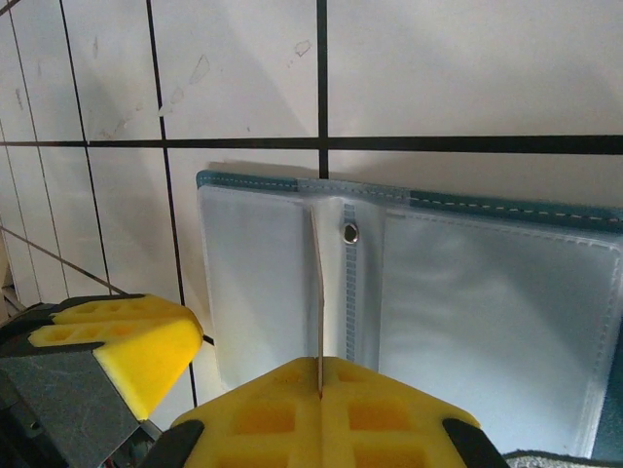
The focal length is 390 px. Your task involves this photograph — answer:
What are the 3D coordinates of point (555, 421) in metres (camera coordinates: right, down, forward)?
(0.058, 0.043, 0.090)

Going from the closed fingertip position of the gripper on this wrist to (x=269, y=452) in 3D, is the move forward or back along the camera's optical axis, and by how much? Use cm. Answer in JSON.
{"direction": "back", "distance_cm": 3.6}

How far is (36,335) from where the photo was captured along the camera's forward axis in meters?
0.151

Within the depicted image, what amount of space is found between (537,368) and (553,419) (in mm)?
13

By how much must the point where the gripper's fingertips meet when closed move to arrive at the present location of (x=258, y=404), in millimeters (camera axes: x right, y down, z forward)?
(-12, -4, -23)

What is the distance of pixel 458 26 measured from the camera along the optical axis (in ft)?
0.302

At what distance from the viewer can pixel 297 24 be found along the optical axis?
0.402ft

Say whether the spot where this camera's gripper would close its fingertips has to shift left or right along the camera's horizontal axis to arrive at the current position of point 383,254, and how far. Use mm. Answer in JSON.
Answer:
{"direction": "right", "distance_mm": 18}

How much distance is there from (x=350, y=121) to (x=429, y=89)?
26 millimetres

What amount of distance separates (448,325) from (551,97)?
5.9 cm

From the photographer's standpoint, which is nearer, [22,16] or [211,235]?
[211,235]

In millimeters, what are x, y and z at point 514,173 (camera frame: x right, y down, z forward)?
(48, -15, 91)

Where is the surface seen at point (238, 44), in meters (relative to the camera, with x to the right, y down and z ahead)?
(-0.027, -0.071, 0.141)

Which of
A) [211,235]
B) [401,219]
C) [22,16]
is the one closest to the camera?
[401,219]

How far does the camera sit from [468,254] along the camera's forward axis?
0.094 m

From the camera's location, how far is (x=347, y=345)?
0.410 feet

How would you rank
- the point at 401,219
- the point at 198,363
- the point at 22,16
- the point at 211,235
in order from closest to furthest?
the point at 401,219 → the point at 211,235 → the point at 198,363 → the point at 22,16

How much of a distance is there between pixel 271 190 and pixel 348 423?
0.305 feet

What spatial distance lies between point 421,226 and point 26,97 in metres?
0.348

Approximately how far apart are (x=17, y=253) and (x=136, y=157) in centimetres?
34.9

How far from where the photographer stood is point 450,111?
0.321 ft

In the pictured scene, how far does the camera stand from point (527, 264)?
8.6cm

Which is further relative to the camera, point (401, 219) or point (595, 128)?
point (401, 219)

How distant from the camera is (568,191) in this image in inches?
3.34

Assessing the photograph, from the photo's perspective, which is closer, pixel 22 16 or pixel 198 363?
pixel 198 363

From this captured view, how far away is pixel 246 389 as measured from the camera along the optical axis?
0.075m

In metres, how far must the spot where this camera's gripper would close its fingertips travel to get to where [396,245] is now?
0.041
